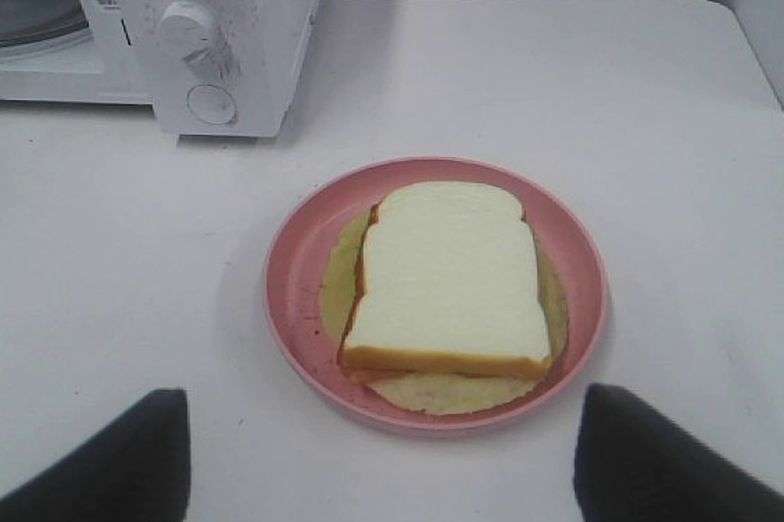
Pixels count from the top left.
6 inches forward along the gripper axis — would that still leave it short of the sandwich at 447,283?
yes
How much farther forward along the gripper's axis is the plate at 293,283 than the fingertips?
31 centimetres
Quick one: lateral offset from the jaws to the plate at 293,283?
left by 5 centimetres
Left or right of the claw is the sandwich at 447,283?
right
